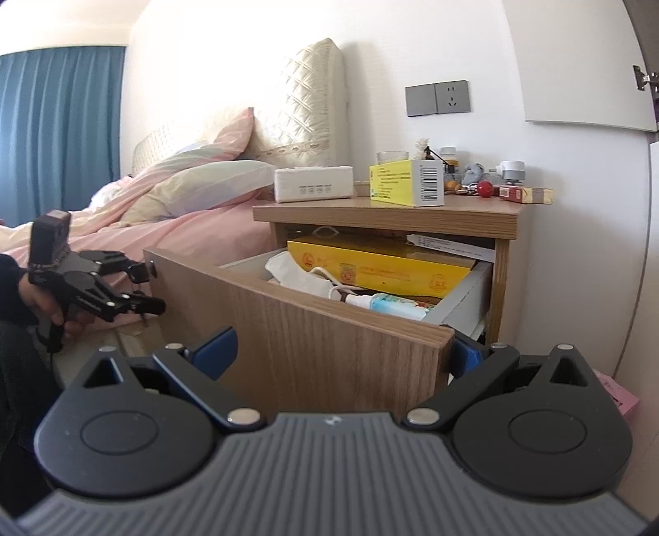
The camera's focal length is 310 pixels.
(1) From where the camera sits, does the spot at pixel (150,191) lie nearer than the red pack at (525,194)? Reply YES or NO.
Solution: NO
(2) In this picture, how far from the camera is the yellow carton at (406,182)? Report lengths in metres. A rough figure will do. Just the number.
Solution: 0.34
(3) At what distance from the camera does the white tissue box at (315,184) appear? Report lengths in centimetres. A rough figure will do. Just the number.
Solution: 52
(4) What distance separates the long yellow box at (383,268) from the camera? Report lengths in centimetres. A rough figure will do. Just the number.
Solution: 39
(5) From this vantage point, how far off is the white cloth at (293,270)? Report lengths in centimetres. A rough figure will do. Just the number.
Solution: 43
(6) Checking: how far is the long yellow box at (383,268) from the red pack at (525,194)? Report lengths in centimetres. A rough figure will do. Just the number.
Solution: 22
